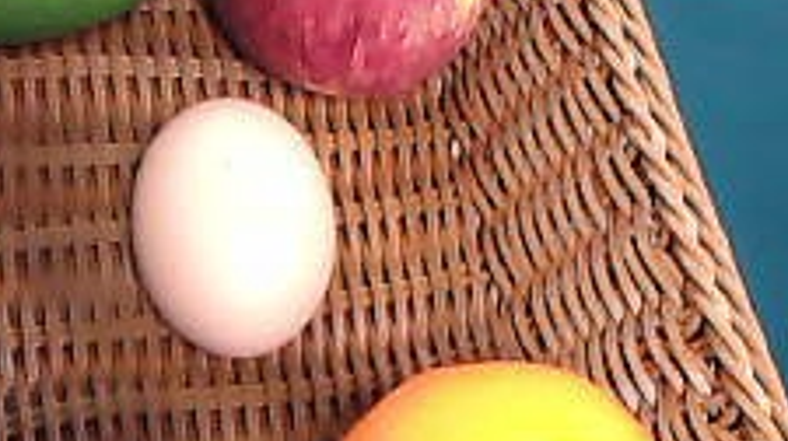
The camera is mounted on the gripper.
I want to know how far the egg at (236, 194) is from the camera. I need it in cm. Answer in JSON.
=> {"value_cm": 33.7}
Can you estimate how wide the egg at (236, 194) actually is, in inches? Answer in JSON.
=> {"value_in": 1.7}
